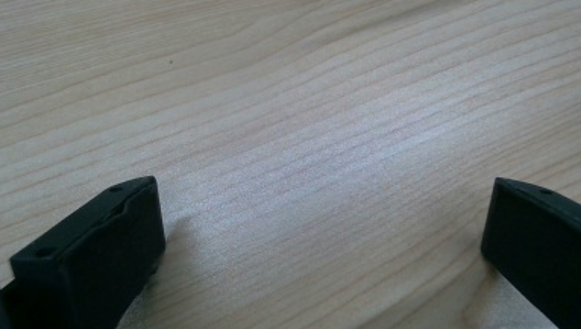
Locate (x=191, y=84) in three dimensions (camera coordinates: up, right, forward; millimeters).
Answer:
(30, -37, 124)

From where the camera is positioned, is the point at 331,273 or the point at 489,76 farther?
the point at 489,76

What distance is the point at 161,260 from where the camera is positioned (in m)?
0.10

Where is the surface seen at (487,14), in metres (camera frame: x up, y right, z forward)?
(0.065, 0.085, 0.143)

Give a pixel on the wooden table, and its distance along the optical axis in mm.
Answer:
(308, 102), 121 mm

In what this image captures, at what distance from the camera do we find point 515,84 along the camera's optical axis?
0.13 m

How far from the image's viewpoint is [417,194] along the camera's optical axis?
0.343 feet

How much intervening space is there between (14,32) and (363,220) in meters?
0.16

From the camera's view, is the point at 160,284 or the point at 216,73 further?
the point at 216,73

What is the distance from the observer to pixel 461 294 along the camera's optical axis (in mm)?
91

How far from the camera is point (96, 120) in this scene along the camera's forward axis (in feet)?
0.38

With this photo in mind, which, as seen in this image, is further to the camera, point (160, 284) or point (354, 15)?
point (354, 15)

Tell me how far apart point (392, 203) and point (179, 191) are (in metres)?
0.07

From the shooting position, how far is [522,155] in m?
0.11

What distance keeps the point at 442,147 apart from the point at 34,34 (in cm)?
16.7

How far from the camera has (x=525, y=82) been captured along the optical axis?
12.6 cm

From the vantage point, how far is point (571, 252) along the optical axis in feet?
0.21

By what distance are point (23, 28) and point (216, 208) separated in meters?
0.12
